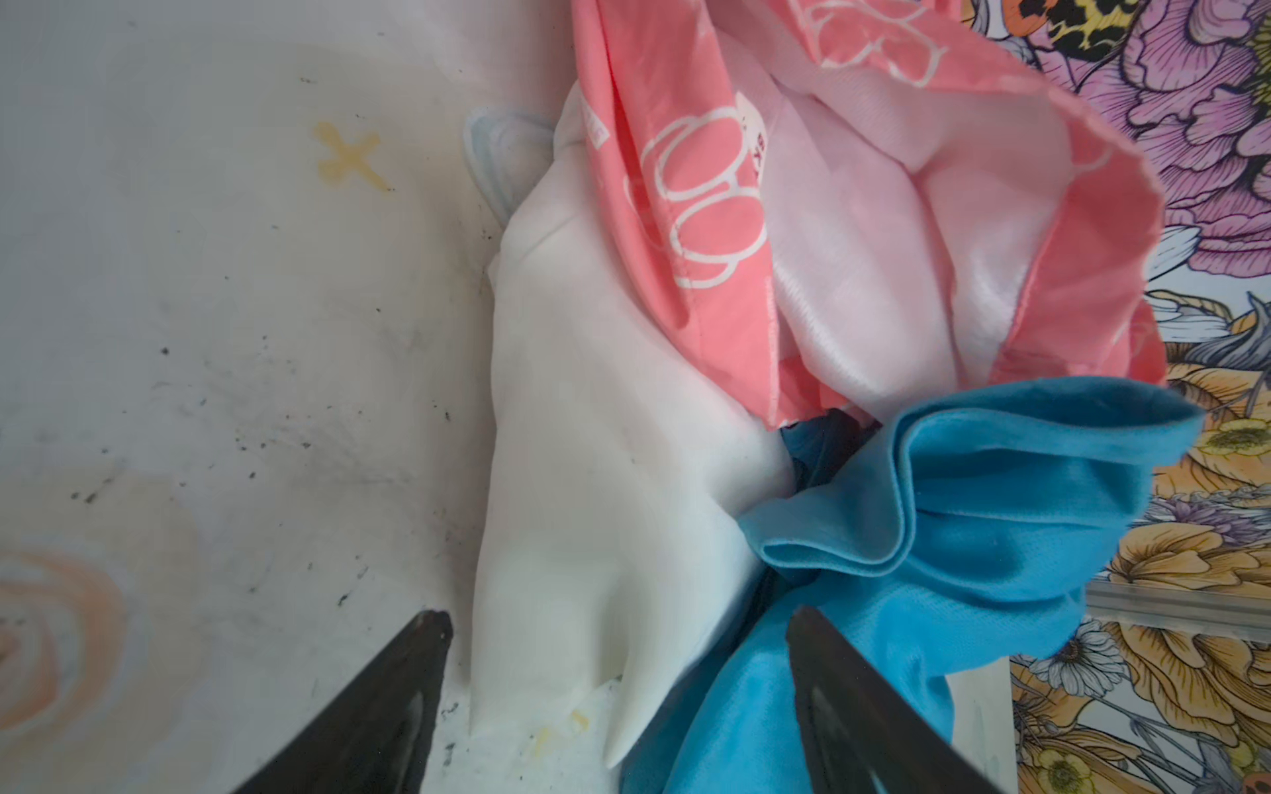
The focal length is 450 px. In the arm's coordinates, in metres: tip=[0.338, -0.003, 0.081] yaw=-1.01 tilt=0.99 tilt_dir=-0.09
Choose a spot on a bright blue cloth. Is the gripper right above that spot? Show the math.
Bright blue cloth: pixel (960, 530)
Going straight down, the gripper lands at: (504, 607)
Offset right in the picture ≈ 0.113 m
Offset up in the picture ≈ 0.019 m
Picture right, in the arm's axes = (cos(yaw), sin(yaw)) = (cos(-1.01), sin(-1.01)) = (0.532, -0.847)
Picture up, in the arm's axes = (-sin(yaw), cos(yaw)) = (0.847, 0.532)
Move = offset right * picture right + offset up * picture up = 0.113 * (0.532, -0.847) + 0.019 * (0.847, 0.532) = (0.076, -0.086) m
Goal = tip + move = (0.338, -0.003) + (0.076, -0.086) = (0.414, -0.089) m
Distance to move = sqrt(0.076^2 + (-0.086)^2) = 0.115 m
Lined up (within 0.02 m)? 0.115 >= 0.02, so no
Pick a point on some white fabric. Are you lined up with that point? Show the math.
White fabric: pixel (633, 458)
Going straight down, the gripper lands at: (504, 607)
Offset right in the picture ≈ 0.021 m
Offset up in the picture ≈ 0.039 m
Picture right, in the arm's axes = (cos(yaw), sin(yaw)) = (cos(-1.01), sin(-1.01)) = (0.532, -0.847)
Picture up, in the arm's axes = (-sin(yaw), cos(yaw)) = (0.847, 0.532)
Move = offset right * picture right + offset up * picture up = 0.021 * (0.532, -0.847) + 0.039 * (0.847, 0.532) = (0.044, 0.003) m
Goal = tip + move = (0.338, -0.003) + (0.044, 0.003) = (0.382, 0.000) m
Distance to move = sqrt(0.044^2 + 0.003^2) = 0.044 m
Lined up (within 0.02 m)? 0.044 >= 0.02, so no
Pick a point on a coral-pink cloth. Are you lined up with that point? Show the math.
Coral-pink cloth: pixel (937, 246)
Going straight down, the gripper lands at: (504, 607)
Offset right in the picture ≈ 0.107 m
Offset up in the picture ≈ 0.109 m
Picture right, in the arm's axes = (cos(yaw), sin(yaw)) = (cos(-1.01), sin(-1.01)) = (0.532, -0.847)
Picture up, in the arm's axes = (-sin(yaw), cos(yaw)) = (0.847, 0.532)
Move = offset right * picture right + offset up * picture up = 0.107 * (0.532, -0.847) + 0.109 * (0.847, 0.532) = (0.149, -0.033) m
Goal = tip + move = (0.338, -0.003) + (0.149, -0.033) = (0.487, -0.036) m
Distance to move = sqrt(0.149^2 + (-0.033)^2) = 0.153 m
Lined up (within 0.02 m)? 0.153 >= 0.02, so no
